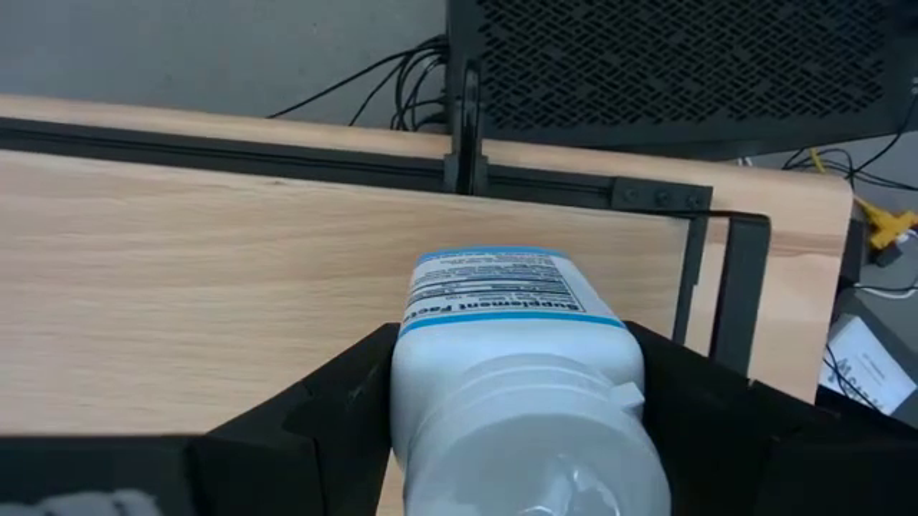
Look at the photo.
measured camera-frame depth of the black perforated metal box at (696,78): 22.2 inches
